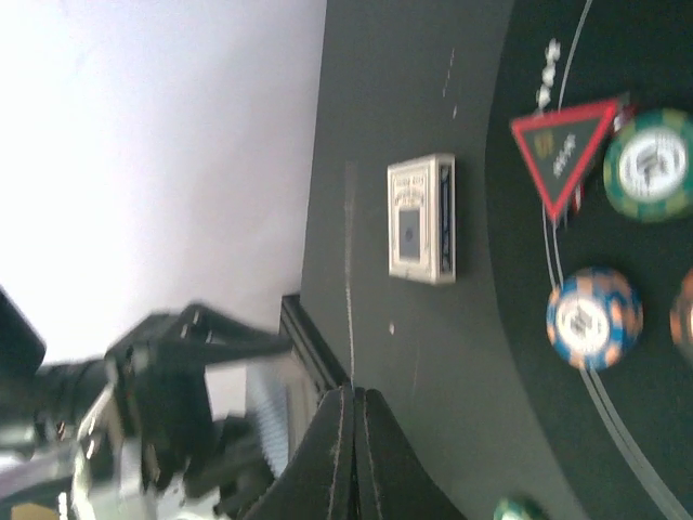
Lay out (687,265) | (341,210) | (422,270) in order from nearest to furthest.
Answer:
(687,265) < (422,270) < (341,210)

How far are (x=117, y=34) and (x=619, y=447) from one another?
1.994ft

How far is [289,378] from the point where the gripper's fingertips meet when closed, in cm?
14.0

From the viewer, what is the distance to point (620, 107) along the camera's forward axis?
0.186 metres

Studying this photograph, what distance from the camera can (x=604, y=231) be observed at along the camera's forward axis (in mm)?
205

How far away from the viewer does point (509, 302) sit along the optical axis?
0.868 feet

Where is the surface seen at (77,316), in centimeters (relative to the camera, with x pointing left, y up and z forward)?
(39.0, -8.2, 61.9)

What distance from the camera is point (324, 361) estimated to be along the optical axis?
56.5cm

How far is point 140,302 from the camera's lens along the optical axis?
2.116 feet

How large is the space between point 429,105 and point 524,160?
0.109 metres

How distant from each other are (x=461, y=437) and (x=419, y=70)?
28.6cm

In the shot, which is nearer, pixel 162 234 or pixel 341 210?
pixel 341 210

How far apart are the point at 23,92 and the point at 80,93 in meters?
0.058

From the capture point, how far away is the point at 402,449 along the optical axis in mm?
64

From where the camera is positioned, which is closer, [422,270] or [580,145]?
[580,145]

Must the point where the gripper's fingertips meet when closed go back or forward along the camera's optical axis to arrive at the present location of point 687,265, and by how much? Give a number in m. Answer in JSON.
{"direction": "forward", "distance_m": 0.079}

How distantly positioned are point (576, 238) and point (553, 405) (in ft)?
0.314

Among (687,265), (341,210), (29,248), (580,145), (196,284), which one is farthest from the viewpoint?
(196,284)

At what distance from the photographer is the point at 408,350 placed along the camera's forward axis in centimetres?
37.9

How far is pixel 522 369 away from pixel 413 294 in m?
0.126

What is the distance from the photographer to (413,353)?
372mm

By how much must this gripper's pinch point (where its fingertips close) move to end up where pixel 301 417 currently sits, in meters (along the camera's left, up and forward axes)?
(0.024, -0.050, 0.129)

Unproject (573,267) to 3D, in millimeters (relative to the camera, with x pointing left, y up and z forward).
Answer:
(-122, -3, 222)

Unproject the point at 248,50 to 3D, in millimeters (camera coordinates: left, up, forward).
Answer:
(122, 275, 550)

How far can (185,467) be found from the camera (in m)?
0.264

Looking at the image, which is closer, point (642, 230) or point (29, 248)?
point (642, 230)

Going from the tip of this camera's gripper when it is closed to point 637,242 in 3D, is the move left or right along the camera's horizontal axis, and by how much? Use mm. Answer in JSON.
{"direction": "right", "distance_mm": 132}
